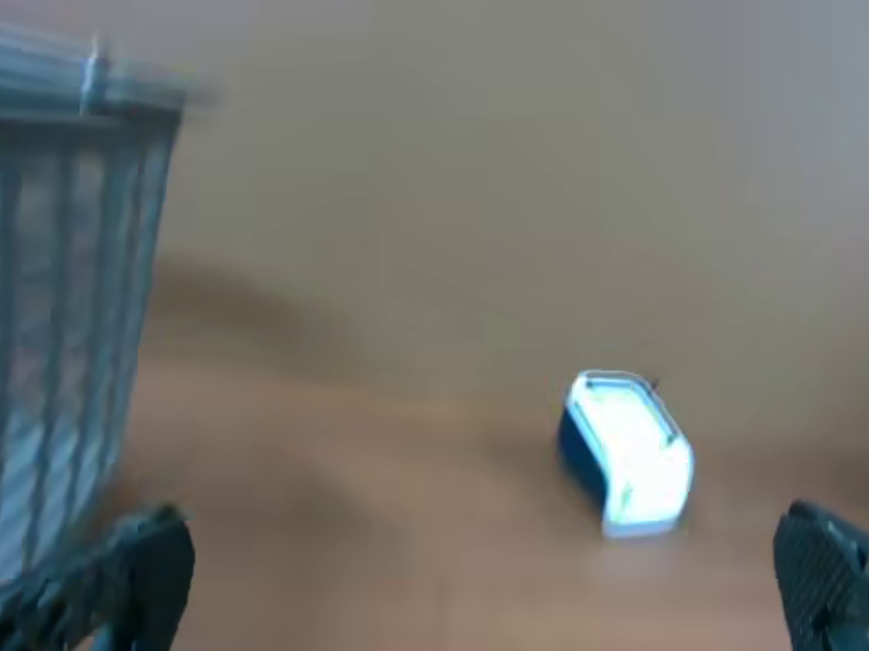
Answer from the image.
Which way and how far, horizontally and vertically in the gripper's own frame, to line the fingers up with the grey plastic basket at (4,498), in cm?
left: 20.6 cm and down: 10.3 cm
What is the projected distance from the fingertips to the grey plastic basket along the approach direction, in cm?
11.9 cm
